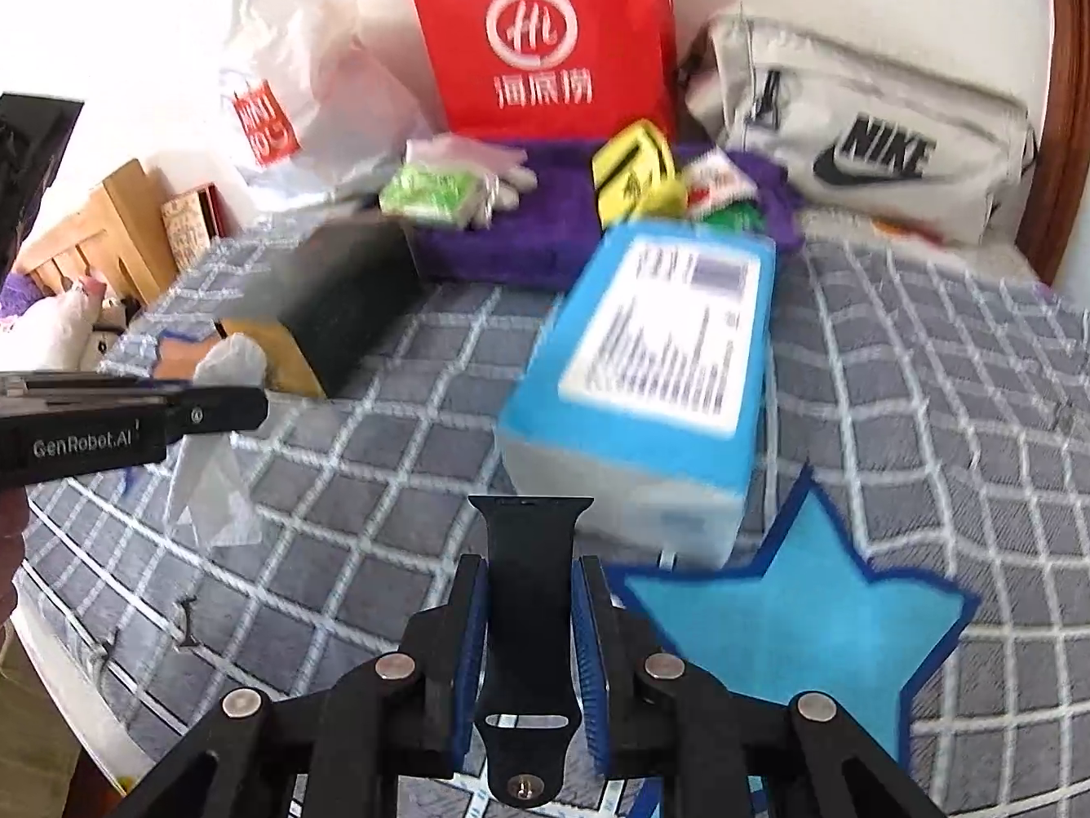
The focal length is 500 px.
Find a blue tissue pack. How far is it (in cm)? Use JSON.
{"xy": [634, 408], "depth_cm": 16.7}
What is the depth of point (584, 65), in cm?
35.6
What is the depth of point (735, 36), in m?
0.304
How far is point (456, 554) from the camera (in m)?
0.204
